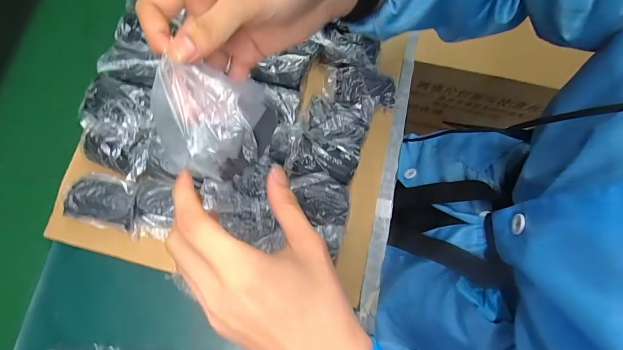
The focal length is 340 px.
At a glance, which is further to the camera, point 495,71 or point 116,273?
point 495,71

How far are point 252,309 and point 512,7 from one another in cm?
34.6

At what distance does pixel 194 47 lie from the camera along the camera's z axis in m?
0.216

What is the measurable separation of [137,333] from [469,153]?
485 millimetres

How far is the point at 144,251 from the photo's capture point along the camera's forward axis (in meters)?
0.358

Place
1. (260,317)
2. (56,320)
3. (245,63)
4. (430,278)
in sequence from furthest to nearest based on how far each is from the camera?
(430,278), (56,320), (245,63), (260,317)

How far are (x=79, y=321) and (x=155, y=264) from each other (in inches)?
3.75

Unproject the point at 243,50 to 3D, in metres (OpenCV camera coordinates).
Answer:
(-0.053, -0.096, 0.261)

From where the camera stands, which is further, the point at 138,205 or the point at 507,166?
the point at 507,166

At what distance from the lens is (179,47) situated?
21.7cm

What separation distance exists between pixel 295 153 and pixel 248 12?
0.606ft

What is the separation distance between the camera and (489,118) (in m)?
0.785

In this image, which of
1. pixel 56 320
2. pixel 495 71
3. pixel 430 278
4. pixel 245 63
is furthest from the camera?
pixel 495 71

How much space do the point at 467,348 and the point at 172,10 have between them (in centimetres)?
48.7

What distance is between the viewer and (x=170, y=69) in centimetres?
21.7

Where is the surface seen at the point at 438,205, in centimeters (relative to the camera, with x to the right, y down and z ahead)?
(17.8, 4.3, 48.6)

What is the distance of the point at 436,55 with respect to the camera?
64.1 centimetres

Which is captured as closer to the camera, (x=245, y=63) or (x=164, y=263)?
(x=245, y=63)

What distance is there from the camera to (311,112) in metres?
0.390

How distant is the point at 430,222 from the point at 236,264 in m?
0.365

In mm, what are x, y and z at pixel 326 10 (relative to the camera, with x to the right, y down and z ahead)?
(11, -124, 257)

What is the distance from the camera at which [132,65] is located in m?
0.380

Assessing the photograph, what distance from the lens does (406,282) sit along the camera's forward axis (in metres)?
0.475
